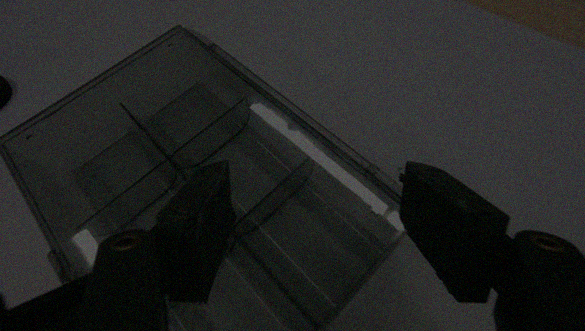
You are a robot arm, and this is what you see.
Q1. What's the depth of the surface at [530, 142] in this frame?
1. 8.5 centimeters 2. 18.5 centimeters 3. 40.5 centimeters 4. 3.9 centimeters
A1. 2

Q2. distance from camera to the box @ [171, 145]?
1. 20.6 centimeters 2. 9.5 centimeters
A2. 1

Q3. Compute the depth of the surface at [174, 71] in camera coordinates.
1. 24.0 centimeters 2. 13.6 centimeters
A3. 1

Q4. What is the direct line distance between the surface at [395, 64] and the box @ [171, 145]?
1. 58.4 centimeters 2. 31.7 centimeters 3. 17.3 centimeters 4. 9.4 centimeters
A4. 3

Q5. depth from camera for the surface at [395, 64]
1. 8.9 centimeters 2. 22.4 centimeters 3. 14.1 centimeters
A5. 2

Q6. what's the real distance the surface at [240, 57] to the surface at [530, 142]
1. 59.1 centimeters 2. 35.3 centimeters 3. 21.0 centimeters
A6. 3

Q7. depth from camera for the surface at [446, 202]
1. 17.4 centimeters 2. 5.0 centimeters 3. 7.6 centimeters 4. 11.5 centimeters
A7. 3

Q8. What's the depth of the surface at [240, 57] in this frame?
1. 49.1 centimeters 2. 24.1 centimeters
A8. 2

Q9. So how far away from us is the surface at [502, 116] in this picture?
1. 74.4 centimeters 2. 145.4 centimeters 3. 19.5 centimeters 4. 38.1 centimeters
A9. 3

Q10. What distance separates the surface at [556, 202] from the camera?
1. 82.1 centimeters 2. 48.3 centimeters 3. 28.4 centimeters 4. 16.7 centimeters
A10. 4

